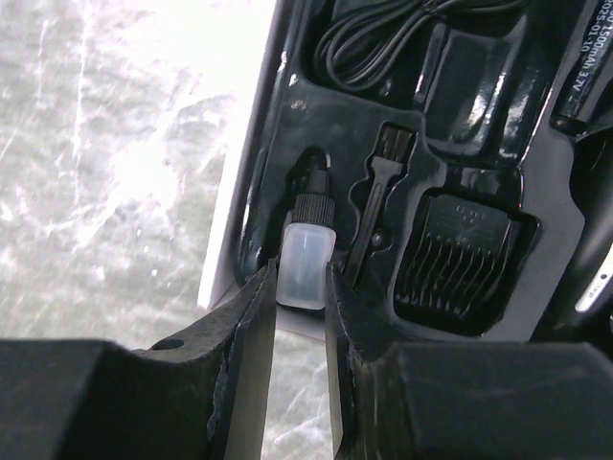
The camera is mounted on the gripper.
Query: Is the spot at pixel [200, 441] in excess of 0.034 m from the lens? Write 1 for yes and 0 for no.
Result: 1
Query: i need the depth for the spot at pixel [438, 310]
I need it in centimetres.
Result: 17.5 cm
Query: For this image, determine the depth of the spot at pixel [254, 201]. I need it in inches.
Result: 6.2 in
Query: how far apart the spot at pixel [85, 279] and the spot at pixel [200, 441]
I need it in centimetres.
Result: 20.8 cm
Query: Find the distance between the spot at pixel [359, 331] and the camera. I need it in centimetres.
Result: 8.3 cm
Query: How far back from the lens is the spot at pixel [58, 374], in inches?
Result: 1.3 in
